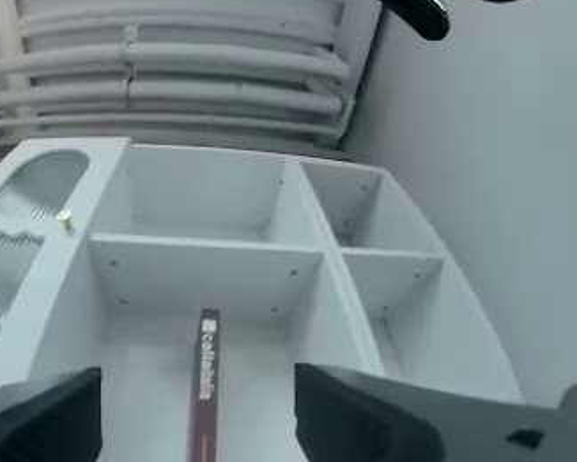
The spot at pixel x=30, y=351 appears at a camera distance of 7.0 in.
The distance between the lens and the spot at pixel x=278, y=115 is 50.0 in.
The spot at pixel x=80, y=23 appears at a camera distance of 35.3 in.
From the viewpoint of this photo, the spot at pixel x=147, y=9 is 39.1 in away.
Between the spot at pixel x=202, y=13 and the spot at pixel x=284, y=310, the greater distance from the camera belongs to the spot at pixel x=202, y=13.
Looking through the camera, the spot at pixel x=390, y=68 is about 46.5 in away.
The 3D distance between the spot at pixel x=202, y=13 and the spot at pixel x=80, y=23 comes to 25.8 in.
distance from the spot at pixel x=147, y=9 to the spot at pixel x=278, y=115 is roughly 34.5 in
